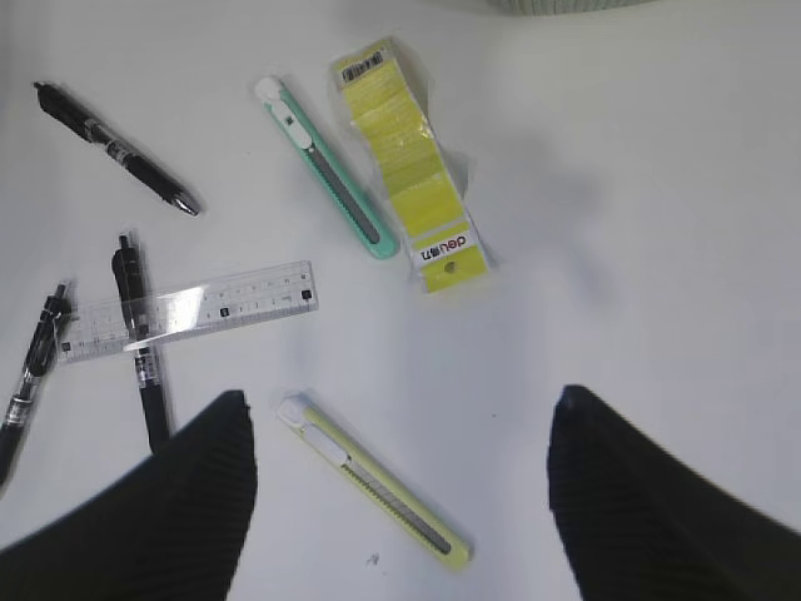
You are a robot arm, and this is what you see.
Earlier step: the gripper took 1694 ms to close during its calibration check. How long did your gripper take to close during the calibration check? It took 1694 ms to close.
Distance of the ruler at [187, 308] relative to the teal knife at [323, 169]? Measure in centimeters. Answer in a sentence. The ruler at [187, 308] lies at a distance from the teal knife at [323, 169] of about 11.7 centimeters.
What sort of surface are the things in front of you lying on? They are lying on a plain, smooth, whitish surface.
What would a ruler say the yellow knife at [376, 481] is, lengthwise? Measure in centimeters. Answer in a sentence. The physical length of the yellow knife at [376, 481] comes to roughly 13.1 centimeters.
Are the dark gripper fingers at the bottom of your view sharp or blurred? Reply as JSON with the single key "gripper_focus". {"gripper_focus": "blurred"}
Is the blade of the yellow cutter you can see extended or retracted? The yellow cutter's blade is retracted into its handle.
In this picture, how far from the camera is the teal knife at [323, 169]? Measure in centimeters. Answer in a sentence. The depth at the teal knife at [323, 169] is 35.0 centimeters.
